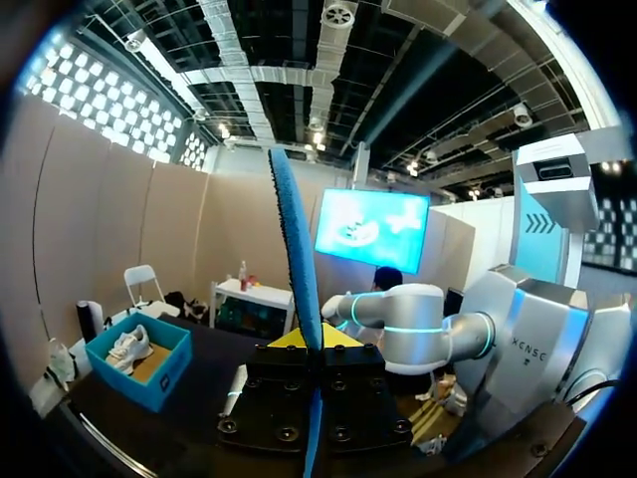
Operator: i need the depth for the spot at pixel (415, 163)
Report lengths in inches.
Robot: The depth is 245.9 in.
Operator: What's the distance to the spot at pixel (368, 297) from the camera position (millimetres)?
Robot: Roughly 505 mm.
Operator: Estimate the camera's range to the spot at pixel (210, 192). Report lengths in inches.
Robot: Looks like 95.5 in.
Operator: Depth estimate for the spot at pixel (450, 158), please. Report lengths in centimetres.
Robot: It's about 517.9 cm away.
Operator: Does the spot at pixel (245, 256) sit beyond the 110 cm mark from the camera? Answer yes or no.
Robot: yes
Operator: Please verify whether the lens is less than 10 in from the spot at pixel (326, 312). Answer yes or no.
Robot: no
